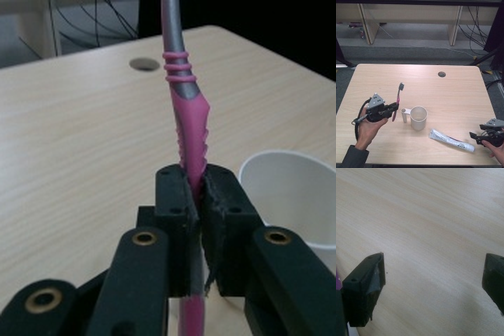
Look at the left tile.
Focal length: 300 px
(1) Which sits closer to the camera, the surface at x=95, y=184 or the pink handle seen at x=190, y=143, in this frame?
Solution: pink handle seen at x=190, y=143
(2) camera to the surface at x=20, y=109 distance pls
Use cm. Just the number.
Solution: 36.0
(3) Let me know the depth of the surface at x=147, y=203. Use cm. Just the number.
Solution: 28.0
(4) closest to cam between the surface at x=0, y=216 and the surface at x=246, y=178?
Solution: surface at x=246, y=178
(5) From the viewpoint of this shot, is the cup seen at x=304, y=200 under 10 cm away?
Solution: nope
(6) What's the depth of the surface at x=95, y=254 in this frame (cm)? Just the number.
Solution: 23.8
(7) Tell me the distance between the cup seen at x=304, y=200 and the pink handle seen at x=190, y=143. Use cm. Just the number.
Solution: 15.3
